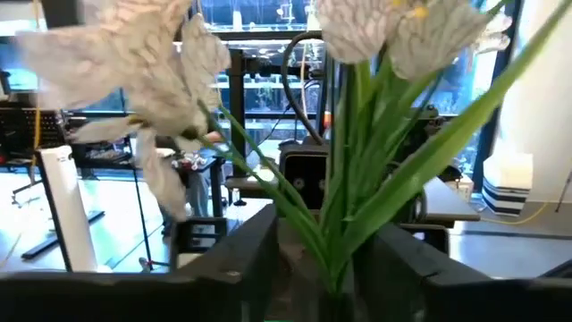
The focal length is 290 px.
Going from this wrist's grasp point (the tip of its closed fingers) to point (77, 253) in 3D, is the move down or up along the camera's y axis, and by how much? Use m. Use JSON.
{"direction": "down", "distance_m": 0.567}

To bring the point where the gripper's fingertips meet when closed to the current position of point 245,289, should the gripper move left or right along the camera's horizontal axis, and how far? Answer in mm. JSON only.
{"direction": "left", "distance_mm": 19}

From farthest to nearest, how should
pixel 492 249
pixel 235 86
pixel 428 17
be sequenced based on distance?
pixel 492 249 → pixel 235 86 → pixel 428 17

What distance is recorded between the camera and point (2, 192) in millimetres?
3170

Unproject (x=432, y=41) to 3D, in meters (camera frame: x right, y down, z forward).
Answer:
(0.039, -0.034, 0.079)

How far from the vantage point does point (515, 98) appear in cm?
270.2

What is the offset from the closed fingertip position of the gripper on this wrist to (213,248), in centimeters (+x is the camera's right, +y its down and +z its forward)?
(-2.8, 0.1, -4.0)

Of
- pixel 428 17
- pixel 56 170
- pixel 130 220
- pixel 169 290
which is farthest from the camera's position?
pixel 130 220

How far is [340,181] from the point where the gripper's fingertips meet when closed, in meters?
0.020

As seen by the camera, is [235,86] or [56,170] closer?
[235,86]

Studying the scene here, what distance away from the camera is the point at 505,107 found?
2.808 meters

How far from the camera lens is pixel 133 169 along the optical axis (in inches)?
73.65

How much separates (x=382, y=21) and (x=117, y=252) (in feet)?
8.787

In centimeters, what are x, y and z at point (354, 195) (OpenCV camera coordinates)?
(2.2, 1.0, 9.5)

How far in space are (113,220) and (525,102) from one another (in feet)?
13.097

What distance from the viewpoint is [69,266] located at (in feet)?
6.184

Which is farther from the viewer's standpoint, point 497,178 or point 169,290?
point 497,178

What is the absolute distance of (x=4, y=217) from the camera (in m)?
2.765

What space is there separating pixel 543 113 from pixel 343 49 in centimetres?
343.6

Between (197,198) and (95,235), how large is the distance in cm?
100.4

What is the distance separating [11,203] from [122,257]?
1852mm

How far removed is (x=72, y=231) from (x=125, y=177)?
182.3 centimetres

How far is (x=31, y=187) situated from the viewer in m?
3.214

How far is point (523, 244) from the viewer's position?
2385 mm

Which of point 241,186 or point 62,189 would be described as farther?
point 62,189

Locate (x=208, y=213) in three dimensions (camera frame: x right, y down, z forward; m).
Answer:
(-0.672, 0.411, 2.431)

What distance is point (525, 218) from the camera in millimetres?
2727
